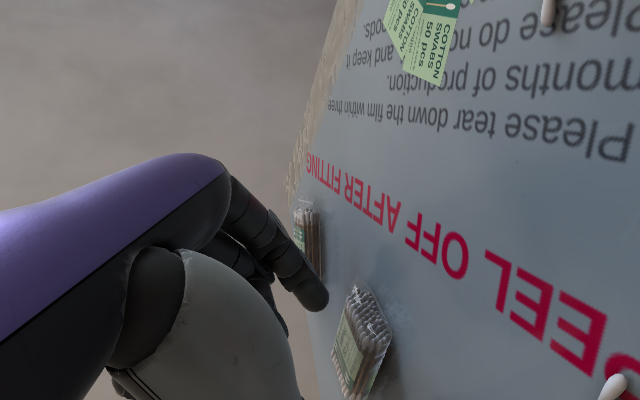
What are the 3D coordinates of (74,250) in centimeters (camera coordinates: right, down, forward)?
(-6.3, 1.3, 10.0)

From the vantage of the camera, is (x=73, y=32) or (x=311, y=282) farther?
(x=73, y=32)

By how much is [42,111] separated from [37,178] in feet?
0.608

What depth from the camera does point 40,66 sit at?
0.951 meters

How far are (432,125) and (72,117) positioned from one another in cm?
95.5

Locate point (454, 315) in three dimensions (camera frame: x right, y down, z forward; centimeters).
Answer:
(6.5, 5.6, 18.8)

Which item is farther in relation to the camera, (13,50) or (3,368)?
(13,50)

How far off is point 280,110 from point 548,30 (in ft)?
3.183

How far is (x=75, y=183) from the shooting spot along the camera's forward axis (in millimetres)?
819

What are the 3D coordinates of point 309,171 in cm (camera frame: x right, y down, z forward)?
(-1.1, -3.1, 42.2)

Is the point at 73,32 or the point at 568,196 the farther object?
the point at 73,32

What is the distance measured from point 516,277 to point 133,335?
0.445ft

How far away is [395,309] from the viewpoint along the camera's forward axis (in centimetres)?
24.6

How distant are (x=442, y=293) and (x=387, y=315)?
69 millimetres

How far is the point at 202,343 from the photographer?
0.392ft

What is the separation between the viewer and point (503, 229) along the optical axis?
0.155 meters

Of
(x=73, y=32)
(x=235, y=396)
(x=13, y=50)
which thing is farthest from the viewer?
(x=73, y=32)

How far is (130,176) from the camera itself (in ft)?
0.475

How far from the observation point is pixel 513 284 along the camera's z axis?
15.2cm

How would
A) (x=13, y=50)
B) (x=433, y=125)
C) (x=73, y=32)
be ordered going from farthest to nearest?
1. (x=73, y=32)
2. (x=13, y=50)
3. (x=433, y=125)

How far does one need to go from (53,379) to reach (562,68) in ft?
0.544

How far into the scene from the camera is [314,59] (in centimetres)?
121.0

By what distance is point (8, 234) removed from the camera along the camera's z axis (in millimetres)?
93
